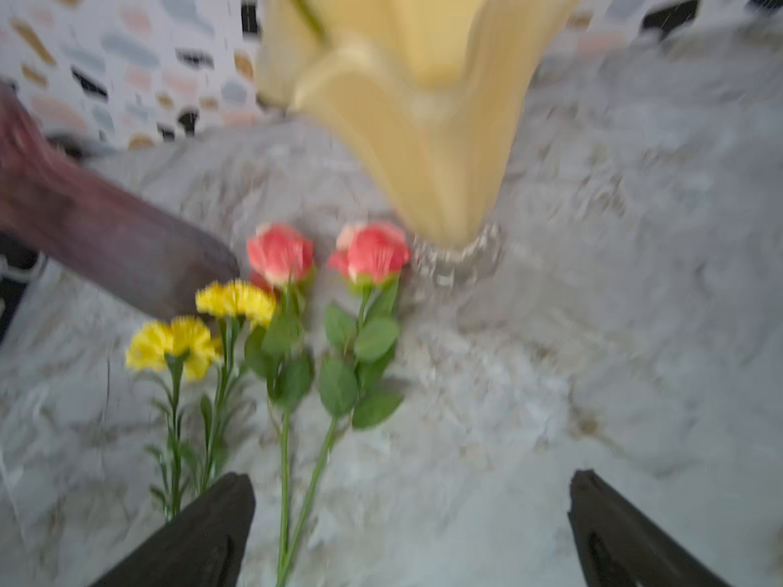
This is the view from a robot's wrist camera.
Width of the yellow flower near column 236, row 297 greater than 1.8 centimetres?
Yes.
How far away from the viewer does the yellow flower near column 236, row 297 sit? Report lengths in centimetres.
Depth: 31.9 centimetres.
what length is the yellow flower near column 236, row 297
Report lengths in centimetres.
It's about 7.2 centimetres long.
